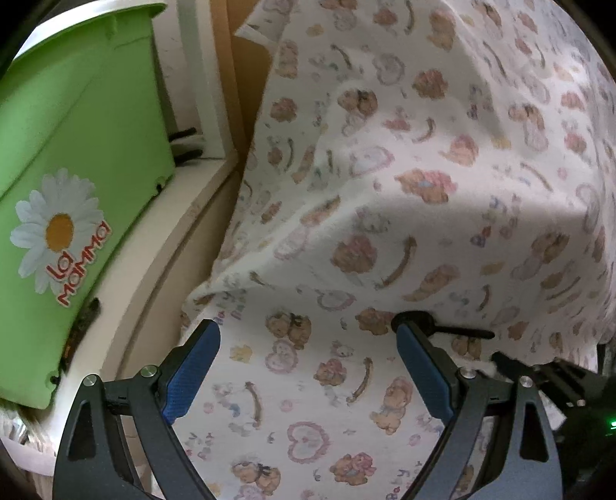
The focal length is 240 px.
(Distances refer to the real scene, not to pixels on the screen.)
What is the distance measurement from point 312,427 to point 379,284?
119mm

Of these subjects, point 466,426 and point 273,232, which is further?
point 273,232

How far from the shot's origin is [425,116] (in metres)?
0.157

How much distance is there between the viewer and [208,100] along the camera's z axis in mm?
239

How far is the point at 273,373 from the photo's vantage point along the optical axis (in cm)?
17.2

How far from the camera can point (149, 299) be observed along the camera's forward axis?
0.220 metres

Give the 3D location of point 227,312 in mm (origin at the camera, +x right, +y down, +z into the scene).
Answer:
(-68, 48, 192)

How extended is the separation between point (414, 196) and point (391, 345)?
130 millimetres

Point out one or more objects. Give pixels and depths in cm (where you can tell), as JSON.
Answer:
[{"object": "bear-print cloth", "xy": [385, 215], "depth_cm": 11.4}, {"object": "green bin", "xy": [77, 154]}]

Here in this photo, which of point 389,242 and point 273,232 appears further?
point 273,232

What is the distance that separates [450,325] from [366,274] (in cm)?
11.6

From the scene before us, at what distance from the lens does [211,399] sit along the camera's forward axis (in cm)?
15.6

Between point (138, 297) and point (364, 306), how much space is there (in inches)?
8.64

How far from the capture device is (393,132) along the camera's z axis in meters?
0.156

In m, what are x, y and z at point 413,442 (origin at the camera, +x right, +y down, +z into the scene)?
(0.085, 0.149, 0.130)

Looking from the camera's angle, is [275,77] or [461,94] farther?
[275,77]

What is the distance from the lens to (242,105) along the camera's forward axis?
1.299ft

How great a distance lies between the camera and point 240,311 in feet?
0.635
